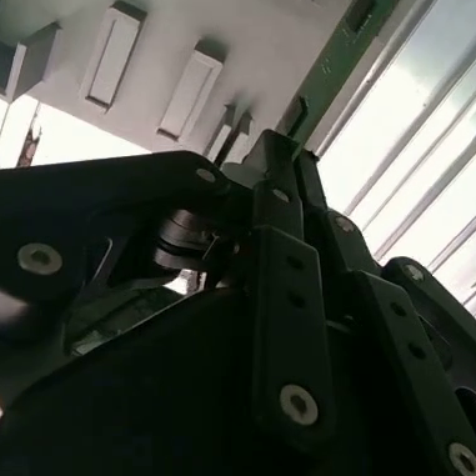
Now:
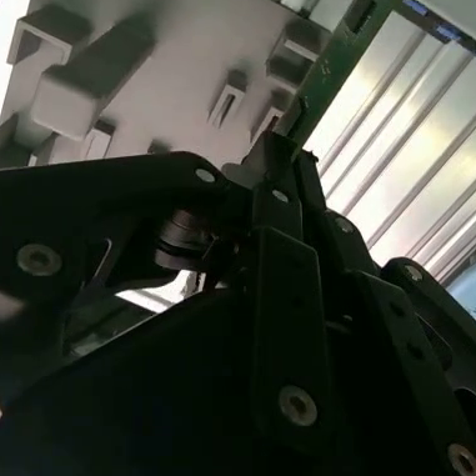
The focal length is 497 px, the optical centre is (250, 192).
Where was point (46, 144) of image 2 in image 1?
[43, 35]
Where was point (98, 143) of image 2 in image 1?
[118, 33]
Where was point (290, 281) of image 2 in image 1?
on the gripper
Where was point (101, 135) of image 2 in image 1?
[124, 20]
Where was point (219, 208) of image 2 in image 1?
on the gripper
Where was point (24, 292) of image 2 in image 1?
on the gripper
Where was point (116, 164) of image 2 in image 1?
on the gripper
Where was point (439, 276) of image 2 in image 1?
out of view
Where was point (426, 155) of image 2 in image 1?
out of view
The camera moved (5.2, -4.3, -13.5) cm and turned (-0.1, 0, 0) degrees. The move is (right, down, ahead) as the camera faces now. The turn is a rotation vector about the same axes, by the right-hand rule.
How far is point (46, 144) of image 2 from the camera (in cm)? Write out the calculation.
Same point in image 1: (43, 35)
Lens distortion: small
Without the rotation = (43, 35) rotated by (0.1, 0, 0) degrees = (43, 34)
Disparity in y = 34 - 144 = -110 px
Pixels from centre = 34 - 192 = -158 px
Depth = (focal length * move down - pixels from centre * move ahead) / disparity = (497 * (-4.3) - (-158) * (-13.5)) / (-110) = (-2137.1 - 2133) / (-110) = -4270.1 / (-110) = 38.8 cm
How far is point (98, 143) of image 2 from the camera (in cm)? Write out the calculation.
Same point in image 1: (118, 33)
Lens distortion: small
Without the rotation = (118, 33) rotated by (0.1, 0, 0) degrees = (118, 32)
Disparity in y = 32 - 143 = -111 px
Pixels from centre = 32 - 192 = -160 px
Depth = (focal length * move down - pixels from centre * move ahead) / disparity = (497 * (-4.3) - (-160) * (-13.5)) / (-111) = (-2137.1 - 2160) / (-111) = -4297.1 / (-111) = 38.7 cm
